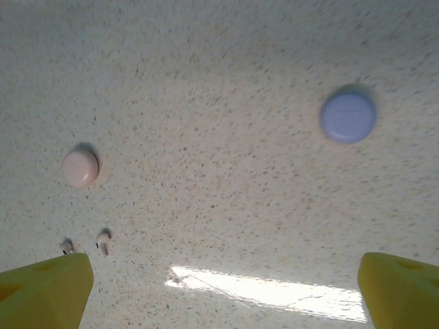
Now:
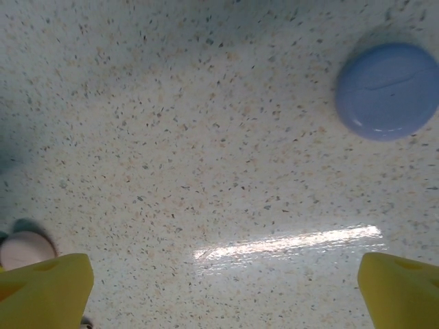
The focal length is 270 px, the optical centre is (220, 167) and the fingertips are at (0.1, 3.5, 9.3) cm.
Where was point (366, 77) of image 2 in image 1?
[337, 105]
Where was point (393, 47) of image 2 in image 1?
[354, 94]
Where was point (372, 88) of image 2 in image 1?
[339, 110]
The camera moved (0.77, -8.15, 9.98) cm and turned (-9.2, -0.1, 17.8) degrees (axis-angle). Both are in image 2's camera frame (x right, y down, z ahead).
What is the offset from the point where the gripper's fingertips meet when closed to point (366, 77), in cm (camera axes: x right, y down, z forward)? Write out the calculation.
In image 1: (337, 105)
Lens distortion: small
With the camera's turn undone = (337, 105) rotated by (9.2, 0.1, -17.8) degrees = (312, 22)
Disparity in y = 22 − 77 = -55 px
Pixels from centre = 22 − 167 = -145 px
Depth = (focal length × move down − pixels from centre × move ahead) ÷ disparity = (270 × (-8.15) − (-145) × 9.98) ÷ (-55) = (-2200.5 − (-1447.1)) ÷ (-55) = -753.4 ÷ (-55) = 13.7 cm
Right of the camera ≈ 7.6 cm
Down from the camera ≈ -4.6 cm
Offset = (right, down, depth) − fingertips = (7.6, -4.6, 13.7) − (0.1, 3.5, 9.3) = (7.5, -8.1, 4.4) cm
Between the fingers? no
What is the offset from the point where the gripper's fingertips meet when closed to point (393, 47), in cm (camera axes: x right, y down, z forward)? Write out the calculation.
In image 1: (354, 94)
Lens distortion: small
With the camera's turn undone = (354, 94) rotated by (9.2, 0.1, -17.8) degrees = (326, 4)
Disparity in x = 326 − 393 = -67 px
Pixels from centre = 326 − 220 = 106 px
Depth = (focal length × move right − pixels from centre × move ahead) ÷ disparity = (270 × 0.77 − 106 × 9.98) ÷ (-67) = (207.9 − 1057.88) ÷ (-67) = -849.98 ÷ (-67) = 12.7 cm
Right of the camera ≈ 8.3 cm
Down from the camera ≈ -5.7 cm
Offset = (right, down, depth) − fingertips = (8.3, -5.7, 12.7) − (0.1, 3.5, 9.3) = (8.2, -9.2, 3.4) cm
Between the fingers? no
